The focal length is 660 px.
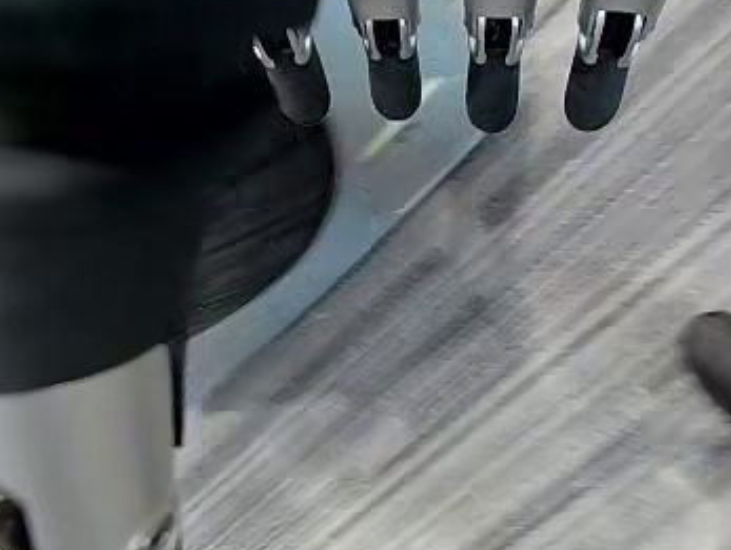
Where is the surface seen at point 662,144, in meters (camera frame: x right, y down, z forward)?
(0.249, -0.110, 0.535)

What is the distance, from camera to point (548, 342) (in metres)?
0.57

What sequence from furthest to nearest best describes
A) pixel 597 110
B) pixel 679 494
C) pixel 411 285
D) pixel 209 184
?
pixel 411 285 > pixel 679 494 > pixel 597 110 > pixel 209 184

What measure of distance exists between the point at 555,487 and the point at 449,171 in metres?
0.30

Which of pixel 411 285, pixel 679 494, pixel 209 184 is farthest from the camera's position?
pixel 411 285

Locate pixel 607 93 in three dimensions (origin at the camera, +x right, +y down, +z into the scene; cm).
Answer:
(6.2, -4.7, 16.6)

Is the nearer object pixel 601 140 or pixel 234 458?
pixel 601 140

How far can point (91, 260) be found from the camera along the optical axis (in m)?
0.05

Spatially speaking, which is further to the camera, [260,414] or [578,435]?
[260,414]

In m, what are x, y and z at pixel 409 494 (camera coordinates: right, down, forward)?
(0.042, 0.204, 0.620)

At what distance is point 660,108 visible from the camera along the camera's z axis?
53.8 centimetres

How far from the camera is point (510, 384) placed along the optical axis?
58.1 centimetres

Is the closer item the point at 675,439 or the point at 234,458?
the point at 675,439

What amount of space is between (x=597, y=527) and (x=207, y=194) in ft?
1.85

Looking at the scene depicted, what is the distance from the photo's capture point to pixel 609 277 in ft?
1.79

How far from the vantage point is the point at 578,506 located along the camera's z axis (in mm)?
547

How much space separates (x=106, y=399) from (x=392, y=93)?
131 mm

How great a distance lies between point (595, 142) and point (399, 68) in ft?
1.46

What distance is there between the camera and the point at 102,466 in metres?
0.06

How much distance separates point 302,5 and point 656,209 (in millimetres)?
527

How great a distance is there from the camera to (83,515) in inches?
2.51

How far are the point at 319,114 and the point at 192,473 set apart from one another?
0.65m

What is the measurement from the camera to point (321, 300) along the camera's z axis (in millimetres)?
678
